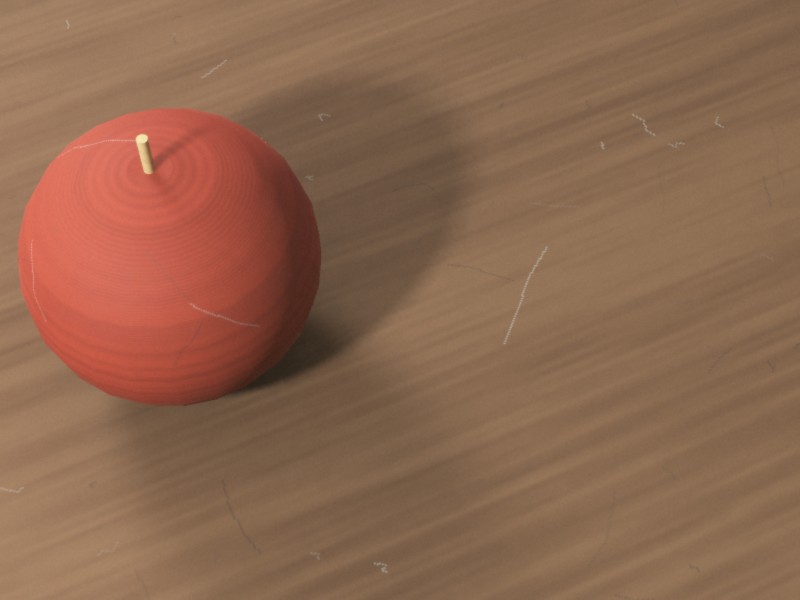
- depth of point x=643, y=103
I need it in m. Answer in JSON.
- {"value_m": 0.430}
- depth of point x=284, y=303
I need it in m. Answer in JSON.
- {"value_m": 0.347}
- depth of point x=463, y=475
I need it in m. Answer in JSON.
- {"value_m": 0.366}
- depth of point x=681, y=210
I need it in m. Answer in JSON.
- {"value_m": 0.408}
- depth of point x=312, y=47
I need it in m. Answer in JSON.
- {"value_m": 0.445}
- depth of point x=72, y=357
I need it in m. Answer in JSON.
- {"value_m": 0.347}
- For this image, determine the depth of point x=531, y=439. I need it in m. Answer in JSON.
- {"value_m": 0.371}
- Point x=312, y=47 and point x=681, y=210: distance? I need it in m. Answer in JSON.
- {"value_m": 0.116}
